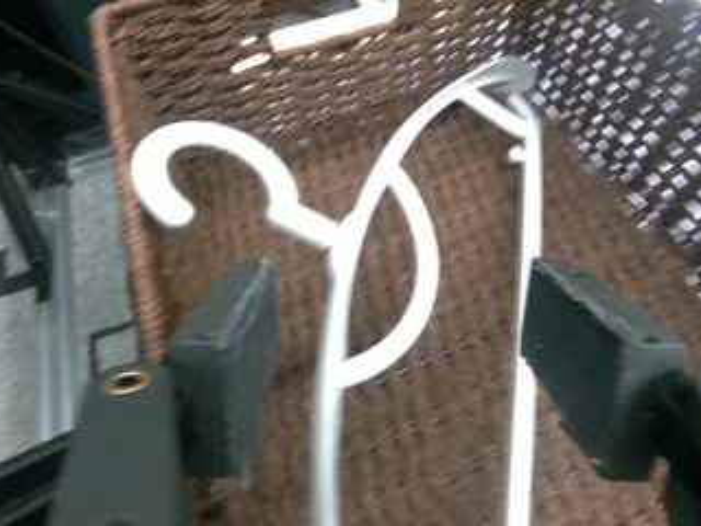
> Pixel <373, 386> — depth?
26.8 centimetres.
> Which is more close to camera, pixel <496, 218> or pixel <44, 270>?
Pixel <496, 218>.
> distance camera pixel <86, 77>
119.0 centimetres.
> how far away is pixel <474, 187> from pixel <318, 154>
11.1 centimetres.
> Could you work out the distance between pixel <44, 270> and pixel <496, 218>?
122.5 centimetres.
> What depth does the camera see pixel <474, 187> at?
32.0 centimetres.
